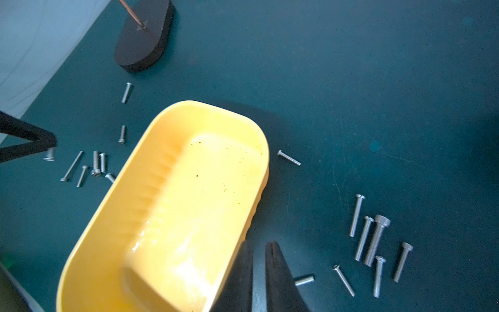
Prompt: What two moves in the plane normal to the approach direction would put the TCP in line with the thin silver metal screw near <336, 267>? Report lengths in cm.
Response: right by 8.9 cm and down by 9.2 cm

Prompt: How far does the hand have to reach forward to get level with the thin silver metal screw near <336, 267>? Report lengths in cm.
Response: 5.3 cm

